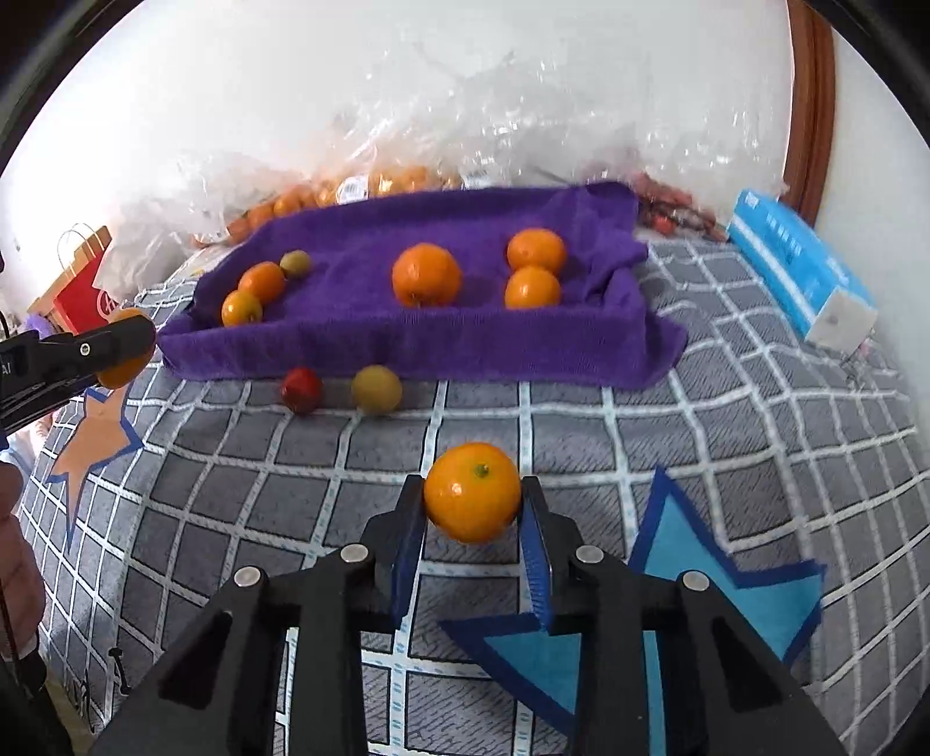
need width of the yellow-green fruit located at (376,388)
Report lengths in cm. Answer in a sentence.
Side to side, the width of the yellow-green fruit located at (376,388) is about 2.5 cm.

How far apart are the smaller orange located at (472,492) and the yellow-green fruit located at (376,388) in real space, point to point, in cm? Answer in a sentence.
distance from the smaller orange located at (472,492) to the yellow-green fruit located at (376,388) is roughly 8.7 cm

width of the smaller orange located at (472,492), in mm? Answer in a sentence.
A gripper closing on the smaller orange located at (472,492) needs an opening of about 29 mm.

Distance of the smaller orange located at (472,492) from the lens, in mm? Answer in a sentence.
The depth of the smaller orange located at (472,492) is 101 mm.

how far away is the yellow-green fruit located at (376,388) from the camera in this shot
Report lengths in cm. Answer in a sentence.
Relative to the camera, the yellow-green fruit located at (376,388) sits at a depth of 16.8 cm.

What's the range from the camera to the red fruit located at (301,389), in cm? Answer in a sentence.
The red fruit located at (301,389) sits 17.2 cm from the camera.

